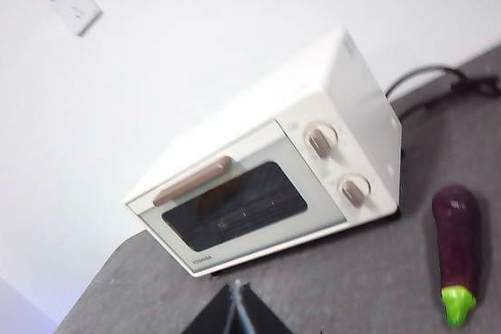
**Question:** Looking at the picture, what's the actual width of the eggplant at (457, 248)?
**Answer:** About 4.0 centimeters.

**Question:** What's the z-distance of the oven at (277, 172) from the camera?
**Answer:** Roughly 49.7 centimeters.

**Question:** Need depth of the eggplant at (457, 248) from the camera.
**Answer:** Maybe 37.8 centimeters.

